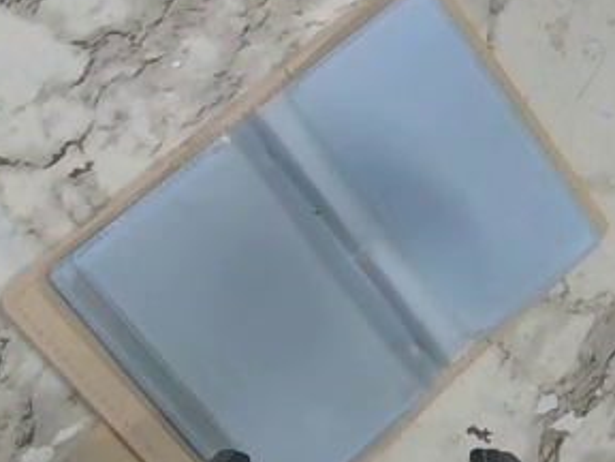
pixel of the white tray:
can't see any white tray
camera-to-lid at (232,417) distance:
not in view
card holder pixel:
(321,259)
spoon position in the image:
no spoon in this image
